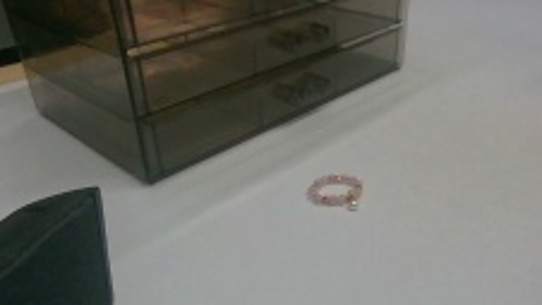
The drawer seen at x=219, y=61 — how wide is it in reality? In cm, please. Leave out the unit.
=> 3
